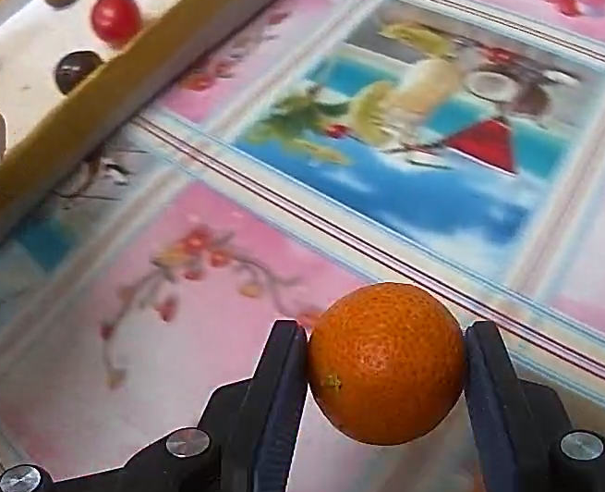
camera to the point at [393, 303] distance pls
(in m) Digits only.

0.11

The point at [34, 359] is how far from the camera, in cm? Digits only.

20

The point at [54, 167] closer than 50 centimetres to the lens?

yep

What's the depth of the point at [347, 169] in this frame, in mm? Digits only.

224

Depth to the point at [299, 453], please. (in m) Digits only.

0.17

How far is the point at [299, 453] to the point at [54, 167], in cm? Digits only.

16

